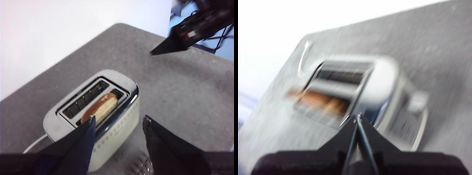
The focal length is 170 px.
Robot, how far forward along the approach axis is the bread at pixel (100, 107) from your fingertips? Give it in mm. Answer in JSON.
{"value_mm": 213}
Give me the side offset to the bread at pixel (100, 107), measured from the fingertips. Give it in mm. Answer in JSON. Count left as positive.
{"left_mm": 42}
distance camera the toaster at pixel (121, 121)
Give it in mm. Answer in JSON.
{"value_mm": 414}
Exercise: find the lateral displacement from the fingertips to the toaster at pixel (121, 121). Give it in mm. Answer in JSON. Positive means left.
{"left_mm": -4}
